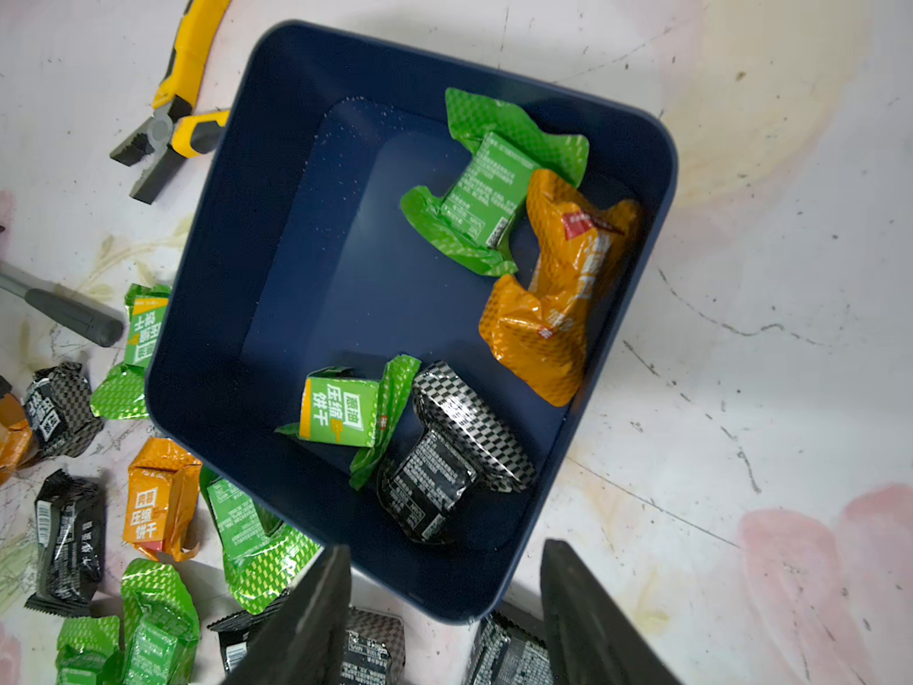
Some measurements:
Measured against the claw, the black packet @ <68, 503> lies left.
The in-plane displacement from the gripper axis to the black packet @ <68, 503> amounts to 0.247 m left and 0.116 m down.
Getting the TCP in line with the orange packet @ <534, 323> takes 0.038 m right and 0.020 m up.
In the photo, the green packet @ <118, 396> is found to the left of the gripper.
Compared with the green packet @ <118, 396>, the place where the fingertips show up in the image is lower.
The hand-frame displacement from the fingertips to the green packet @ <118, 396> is 0.197 m left, 0.045 m down and 0.135 m forward.
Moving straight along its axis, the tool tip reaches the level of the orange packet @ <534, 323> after 0.090 m.
